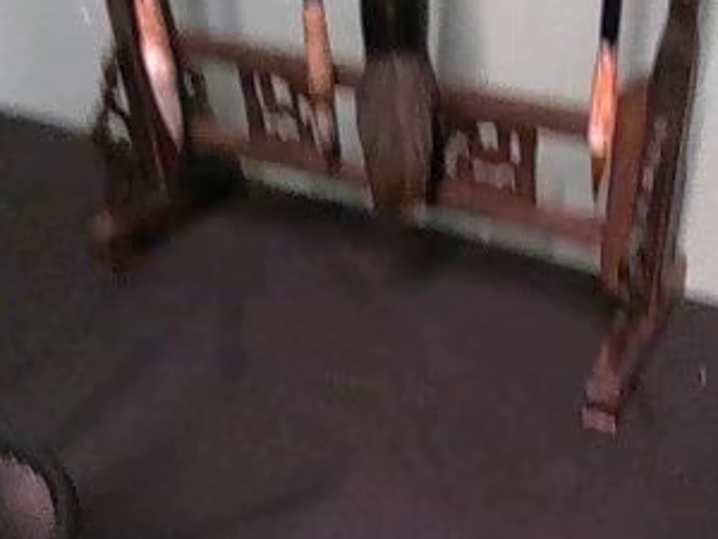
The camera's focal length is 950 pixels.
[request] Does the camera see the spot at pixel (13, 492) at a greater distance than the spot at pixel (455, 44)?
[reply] no
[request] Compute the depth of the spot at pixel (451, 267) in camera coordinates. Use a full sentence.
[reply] The depth of the spot at pixel (451, 267) is 17.8 inches.
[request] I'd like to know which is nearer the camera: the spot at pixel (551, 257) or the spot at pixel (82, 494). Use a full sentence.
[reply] Between the spot at pixel (551, 257) and the spot at pixel (82, 494), the one closer to the camera is the spot at pixel (82, 494).
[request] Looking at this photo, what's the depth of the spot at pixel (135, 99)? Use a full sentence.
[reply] The spot at pixel (135, 99) sits 17.6 inches from the camera.
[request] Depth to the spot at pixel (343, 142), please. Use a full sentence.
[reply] The photo places the spot at pixel (343, 142) at a depth of 16.9 inches.
